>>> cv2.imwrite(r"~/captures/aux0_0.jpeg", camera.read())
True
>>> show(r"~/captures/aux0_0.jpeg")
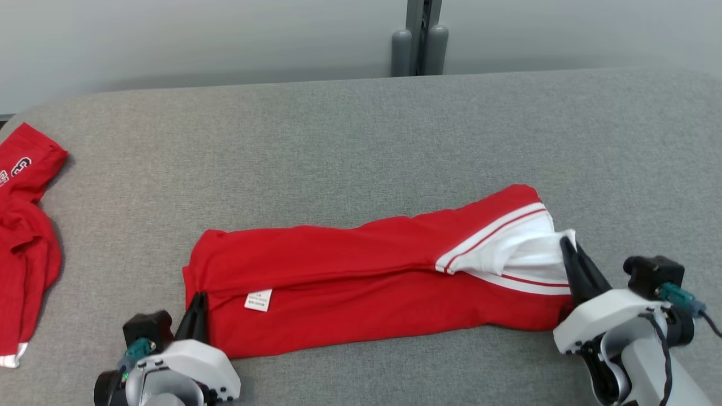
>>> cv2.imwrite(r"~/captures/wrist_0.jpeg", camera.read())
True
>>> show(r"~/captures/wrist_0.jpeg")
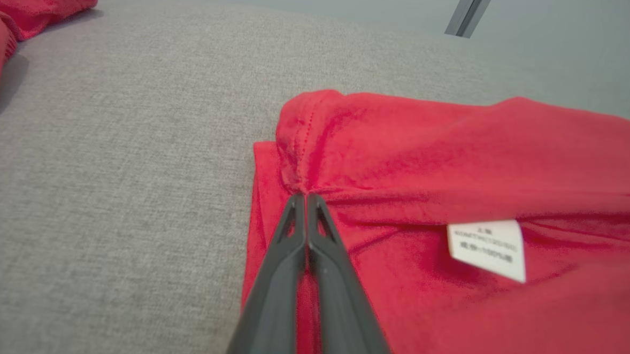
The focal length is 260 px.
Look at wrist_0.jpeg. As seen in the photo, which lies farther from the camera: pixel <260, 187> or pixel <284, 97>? pixel <284, 97>
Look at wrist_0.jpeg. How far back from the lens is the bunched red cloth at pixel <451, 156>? approximately 5.3 in
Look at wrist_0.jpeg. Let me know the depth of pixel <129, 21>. approximately 8.9 in
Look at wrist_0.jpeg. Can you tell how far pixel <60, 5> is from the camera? approximately 8.0 in
